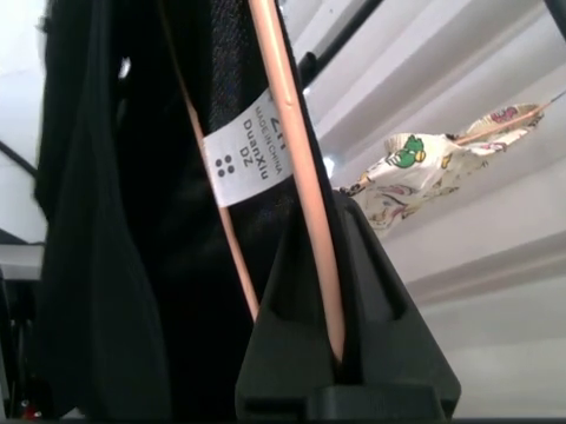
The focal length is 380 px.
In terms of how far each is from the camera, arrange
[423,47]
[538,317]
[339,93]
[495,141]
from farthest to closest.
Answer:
[339,93] → [423,47] → [538,317] → [495,141]

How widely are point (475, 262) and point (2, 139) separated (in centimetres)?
137.9

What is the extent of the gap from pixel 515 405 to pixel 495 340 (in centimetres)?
14.5

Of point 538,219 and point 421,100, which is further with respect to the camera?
point 421,100

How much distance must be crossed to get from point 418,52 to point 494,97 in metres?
0.284

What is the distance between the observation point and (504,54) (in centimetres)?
90.3

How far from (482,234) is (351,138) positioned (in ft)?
2.097

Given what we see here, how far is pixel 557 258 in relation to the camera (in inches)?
31.38

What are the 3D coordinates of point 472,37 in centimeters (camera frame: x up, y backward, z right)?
(45.0, -96.7, 48.7)

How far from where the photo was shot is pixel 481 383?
36.69 inches

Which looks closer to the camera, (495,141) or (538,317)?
(495,141)

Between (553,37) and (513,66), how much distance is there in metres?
0.099

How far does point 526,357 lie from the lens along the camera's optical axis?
84.5cm

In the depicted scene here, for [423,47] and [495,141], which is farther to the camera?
[423,47]

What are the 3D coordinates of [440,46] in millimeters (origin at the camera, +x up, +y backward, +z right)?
(458, -1045, 436)

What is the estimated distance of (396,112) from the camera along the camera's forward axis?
1226mm

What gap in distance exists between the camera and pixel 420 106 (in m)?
1.140

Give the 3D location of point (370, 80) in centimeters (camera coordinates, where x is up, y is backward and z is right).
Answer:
(44.1, -127.8, 29.6)

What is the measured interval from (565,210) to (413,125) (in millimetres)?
506

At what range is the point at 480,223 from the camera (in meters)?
0.934

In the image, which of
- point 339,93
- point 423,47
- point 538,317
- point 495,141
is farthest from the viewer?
point 339,93

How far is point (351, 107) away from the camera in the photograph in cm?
138.4

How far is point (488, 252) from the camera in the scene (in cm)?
92.0
